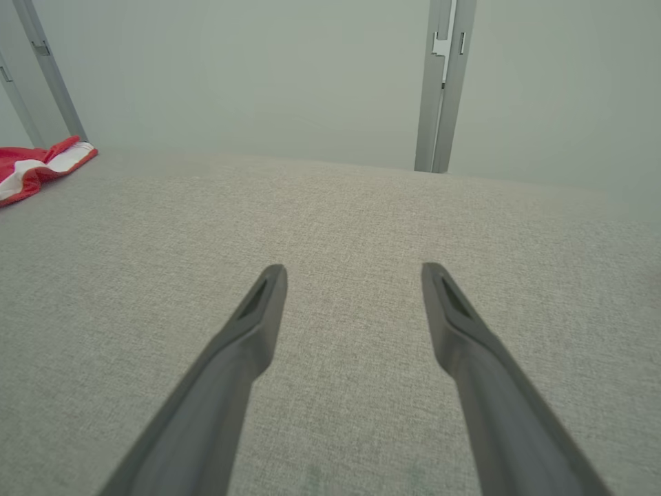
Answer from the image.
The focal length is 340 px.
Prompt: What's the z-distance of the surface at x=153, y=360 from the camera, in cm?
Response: 20.8

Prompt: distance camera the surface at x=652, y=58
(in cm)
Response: 48.1

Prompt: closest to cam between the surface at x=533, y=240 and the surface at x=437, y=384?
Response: surface at x=437, y=384

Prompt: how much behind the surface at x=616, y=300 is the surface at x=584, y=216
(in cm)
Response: 9.1

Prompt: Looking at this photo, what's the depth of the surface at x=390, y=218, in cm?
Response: 31.8

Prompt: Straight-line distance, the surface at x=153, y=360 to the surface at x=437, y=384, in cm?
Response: 16.8

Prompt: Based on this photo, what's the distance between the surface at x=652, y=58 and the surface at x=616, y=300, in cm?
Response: 51.0

